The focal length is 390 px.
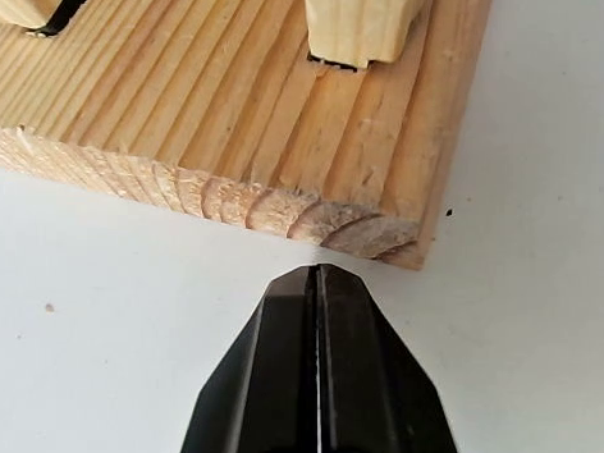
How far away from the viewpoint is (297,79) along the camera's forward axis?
9.6cm

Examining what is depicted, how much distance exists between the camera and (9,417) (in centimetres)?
9.9

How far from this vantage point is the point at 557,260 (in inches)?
3.68

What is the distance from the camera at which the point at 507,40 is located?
4.66 inches

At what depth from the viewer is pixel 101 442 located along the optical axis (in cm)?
9.2

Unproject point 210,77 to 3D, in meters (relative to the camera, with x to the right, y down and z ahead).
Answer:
(-0.024, -0.039, 0.104)

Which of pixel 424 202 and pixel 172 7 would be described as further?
pixel 172 7

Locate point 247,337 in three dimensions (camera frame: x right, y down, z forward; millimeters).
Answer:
(-10, 20, 68)

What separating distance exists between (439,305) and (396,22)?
63 millimetres

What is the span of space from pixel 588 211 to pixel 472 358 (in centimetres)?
4.8

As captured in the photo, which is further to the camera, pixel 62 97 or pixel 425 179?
pixel 62 97

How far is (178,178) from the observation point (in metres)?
0.097

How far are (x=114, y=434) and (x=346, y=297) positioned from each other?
69mm

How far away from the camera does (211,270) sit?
4.16 inches

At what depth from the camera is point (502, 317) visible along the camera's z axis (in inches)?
3.52

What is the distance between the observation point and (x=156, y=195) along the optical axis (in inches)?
4.35

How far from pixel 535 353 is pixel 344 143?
2.51 inches

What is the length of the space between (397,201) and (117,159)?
7.0 cm

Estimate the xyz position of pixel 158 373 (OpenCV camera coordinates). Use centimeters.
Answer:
(-3.7, 3.7, 9.6)

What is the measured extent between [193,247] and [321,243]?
1.47 inches
